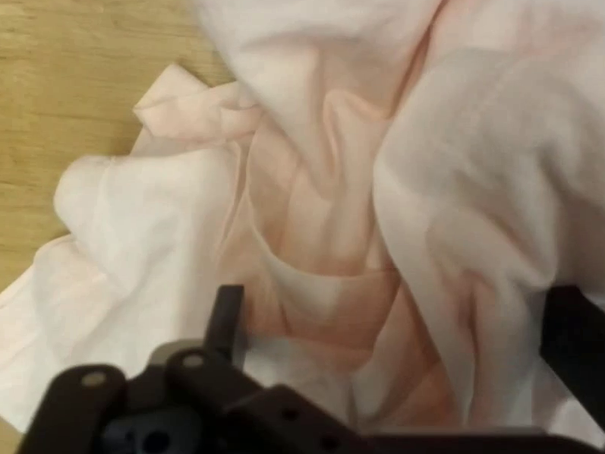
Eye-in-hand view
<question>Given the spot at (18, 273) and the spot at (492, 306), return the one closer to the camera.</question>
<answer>That would be the spot at (492, 306).</answer>
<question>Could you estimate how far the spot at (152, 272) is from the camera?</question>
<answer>It's about 20.0 cm away.</answer>
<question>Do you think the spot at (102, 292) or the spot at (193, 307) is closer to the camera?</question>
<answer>the spot at (193, 307)</answer>
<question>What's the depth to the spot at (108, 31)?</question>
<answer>Close to 21.7 cm.</answer>
